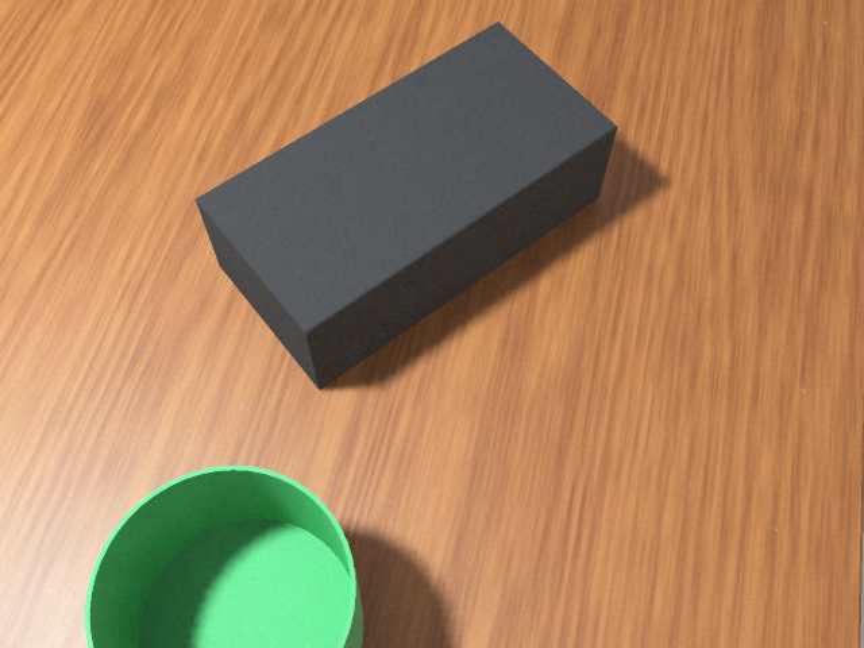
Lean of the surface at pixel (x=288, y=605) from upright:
90°
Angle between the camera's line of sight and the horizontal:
62°
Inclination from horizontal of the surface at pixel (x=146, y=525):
89°
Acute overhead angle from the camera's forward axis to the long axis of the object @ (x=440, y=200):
51°
